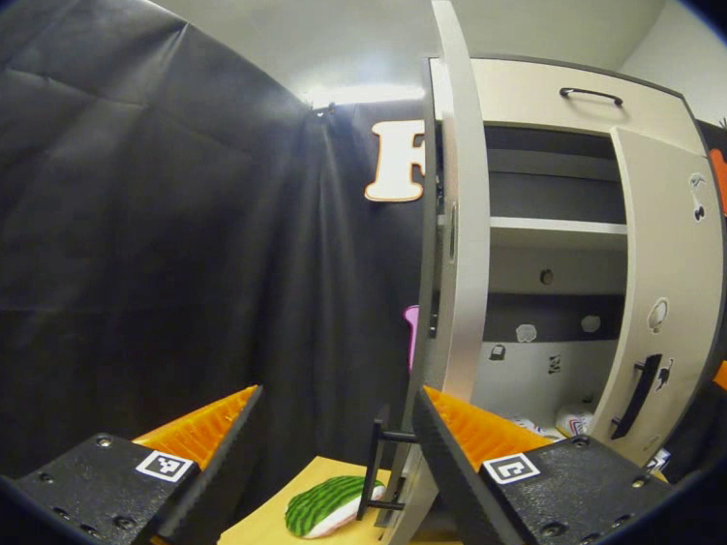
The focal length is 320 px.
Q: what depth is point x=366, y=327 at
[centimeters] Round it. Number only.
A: 90
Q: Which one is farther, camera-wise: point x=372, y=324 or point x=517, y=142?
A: point x=372, y=324
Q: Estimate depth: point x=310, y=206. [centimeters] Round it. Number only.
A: 93
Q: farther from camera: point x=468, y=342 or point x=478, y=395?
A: point x=478, y=395
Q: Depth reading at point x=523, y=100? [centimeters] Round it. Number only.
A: 37
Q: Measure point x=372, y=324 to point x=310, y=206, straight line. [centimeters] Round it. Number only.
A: 45
